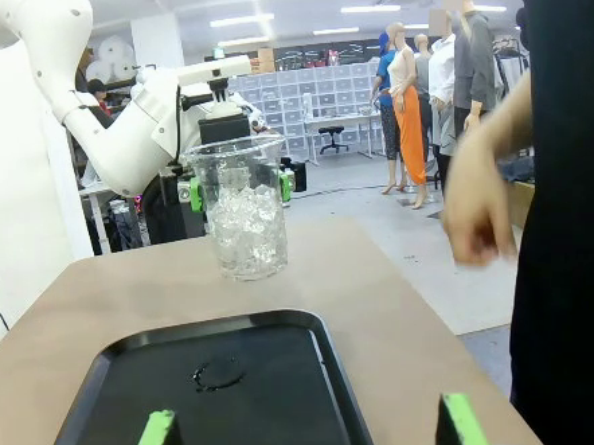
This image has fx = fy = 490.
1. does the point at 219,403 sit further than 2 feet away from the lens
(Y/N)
N
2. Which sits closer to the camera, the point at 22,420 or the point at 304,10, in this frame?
point at 22,420
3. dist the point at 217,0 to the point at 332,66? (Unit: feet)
5.2
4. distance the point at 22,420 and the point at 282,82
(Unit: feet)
18.5
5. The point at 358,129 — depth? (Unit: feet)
19.9
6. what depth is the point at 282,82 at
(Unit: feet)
18.7
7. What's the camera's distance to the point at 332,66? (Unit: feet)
19.0
